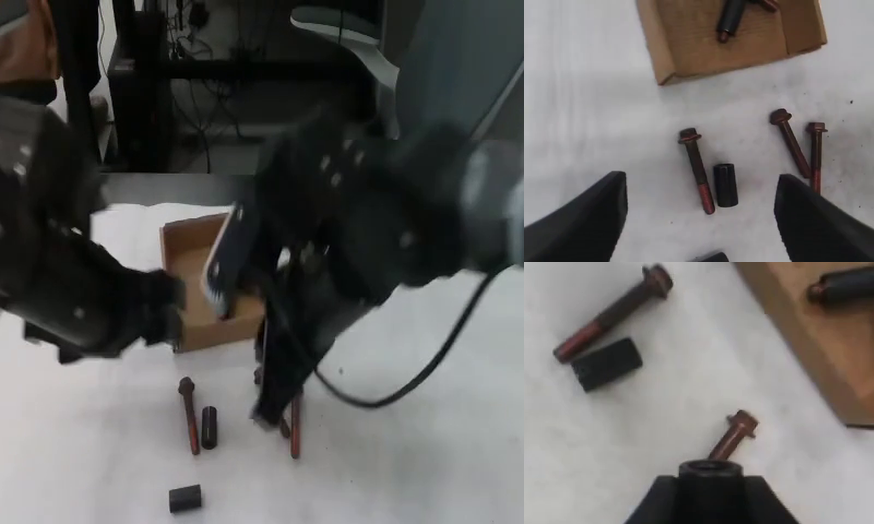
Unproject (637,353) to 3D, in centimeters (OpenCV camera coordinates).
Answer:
(-3.3, -2.2, 22.5)

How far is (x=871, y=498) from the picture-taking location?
0.872 feet

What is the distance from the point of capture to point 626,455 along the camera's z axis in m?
0.234

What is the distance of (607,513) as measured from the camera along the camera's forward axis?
23.0 centimetres

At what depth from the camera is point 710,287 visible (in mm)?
249

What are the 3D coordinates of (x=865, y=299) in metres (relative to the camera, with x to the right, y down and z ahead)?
(0.103, -0.058, 0.257)

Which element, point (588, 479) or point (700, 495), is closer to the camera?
point (700, 495)

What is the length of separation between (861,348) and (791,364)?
0.162 ft

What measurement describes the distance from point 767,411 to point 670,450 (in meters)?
0.063

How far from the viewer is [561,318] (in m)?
0.229

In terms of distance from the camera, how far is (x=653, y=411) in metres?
0.238

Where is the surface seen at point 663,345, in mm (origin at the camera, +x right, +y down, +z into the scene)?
(-20, -28, 241)

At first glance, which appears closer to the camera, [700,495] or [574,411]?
[700,495]

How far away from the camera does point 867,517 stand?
0.867ft

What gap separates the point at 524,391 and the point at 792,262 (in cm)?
17.4

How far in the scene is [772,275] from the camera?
0.735 ft

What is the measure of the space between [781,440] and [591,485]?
4.46 inches

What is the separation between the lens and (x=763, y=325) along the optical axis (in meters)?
0.256

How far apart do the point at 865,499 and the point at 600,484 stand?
0.164 meters

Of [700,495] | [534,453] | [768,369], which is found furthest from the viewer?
[768,369]

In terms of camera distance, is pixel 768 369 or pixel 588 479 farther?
pixel 768 369

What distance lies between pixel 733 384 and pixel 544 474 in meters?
0.115

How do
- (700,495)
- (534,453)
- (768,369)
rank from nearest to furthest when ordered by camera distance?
1. (700,495)
2. (534,453)
3. (768,369)
